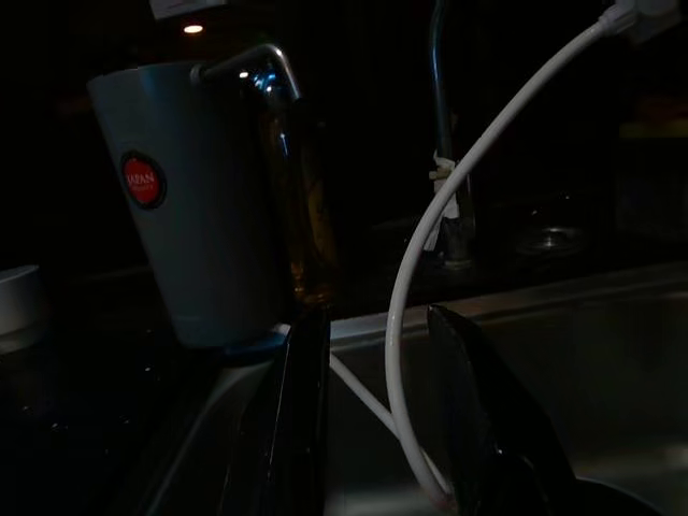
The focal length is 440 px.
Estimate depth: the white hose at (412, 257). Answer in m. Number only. 0.327
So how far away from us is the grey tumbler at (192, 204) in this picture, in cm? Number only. 37.1
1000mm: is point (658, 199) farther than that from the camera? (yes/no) No
